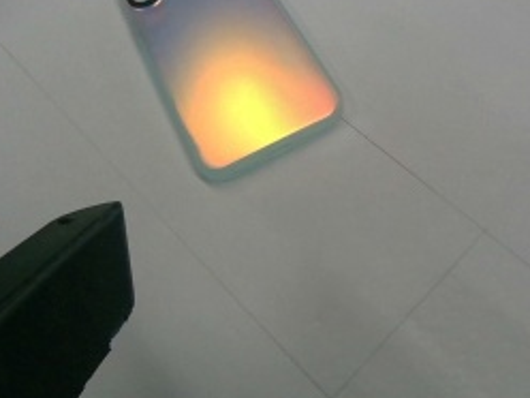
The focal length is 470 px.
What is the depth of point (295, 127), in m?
0.219
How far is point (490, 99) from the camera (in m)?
0.220
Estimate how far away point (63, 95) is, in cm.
24.3
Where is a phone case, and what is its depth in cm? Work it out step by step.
Location: (248, 93)
Endpoints: (158, 84), (288, 19)
Apparent size = sqrt((288 - 158)^2 + (84 - 19)^2) = 145 px
True size: about 7.6 cm
Depth = focal length * true size / apparent size = 470 * 7.6 / 145 = 24.6 cm
